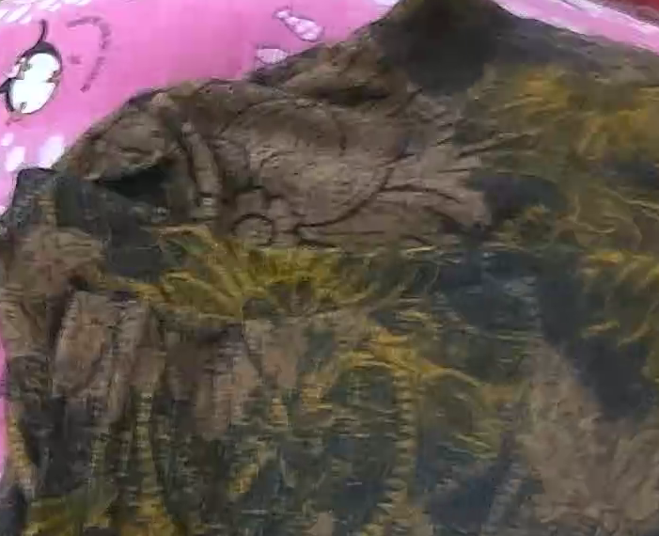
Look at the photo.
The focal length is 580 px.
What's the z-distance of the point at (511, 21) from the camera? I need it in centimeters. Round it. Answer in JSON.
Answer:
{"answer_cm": 21}
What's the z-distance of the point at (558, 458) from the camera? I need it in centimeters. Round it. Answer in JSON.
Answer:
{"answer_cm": 12}
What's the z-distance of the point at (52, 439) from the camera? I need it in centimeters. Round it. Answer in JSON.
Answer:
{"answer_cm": 11}
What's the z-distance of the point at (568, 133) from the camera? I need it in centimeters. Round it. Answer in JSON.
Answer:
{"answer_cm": 19}
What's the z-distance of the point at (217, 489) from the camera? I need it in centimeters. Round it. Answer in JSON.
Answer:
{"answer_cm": 12}
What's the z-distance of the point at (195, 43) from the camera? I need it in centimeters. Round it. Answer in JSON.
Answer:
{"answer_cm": 22}
